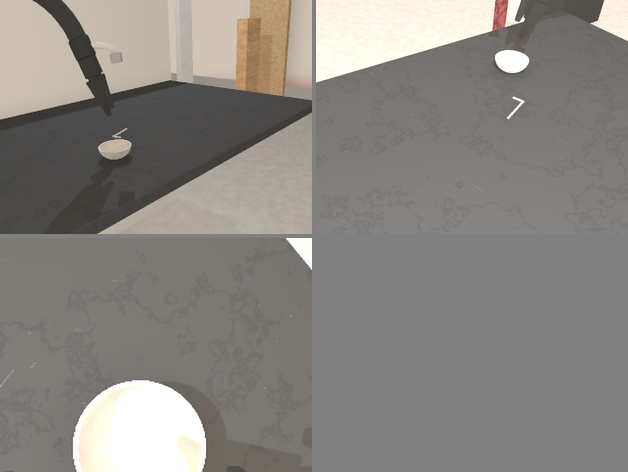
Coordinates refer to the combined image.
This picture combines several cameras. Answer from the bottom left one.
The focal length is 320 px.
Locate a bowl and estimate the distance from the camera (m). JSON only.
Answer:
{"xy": [139, 447], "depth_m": 0.226}

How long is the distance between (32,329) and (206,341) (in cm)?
13.1

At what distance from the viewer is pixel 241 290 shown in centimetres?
26.3

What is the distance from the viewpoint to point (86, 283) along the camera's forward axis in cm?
24.3

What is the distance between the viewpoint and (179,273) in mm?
257

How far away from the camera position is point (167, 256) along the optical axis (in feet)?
0.84

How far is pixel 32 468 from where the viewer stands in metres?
0.21

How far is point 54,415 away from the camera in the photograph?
0.22 m

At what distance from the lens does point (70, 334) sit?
0.23 metres

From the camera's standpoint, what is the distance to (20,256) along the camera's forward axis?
0.24 m

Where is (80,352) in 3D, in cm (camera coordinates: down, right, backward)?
(-0.2, -5.6, -23.4)

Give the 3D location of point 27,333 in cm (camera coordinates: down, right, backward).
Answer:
(-1.6, -9.4, -22.9)
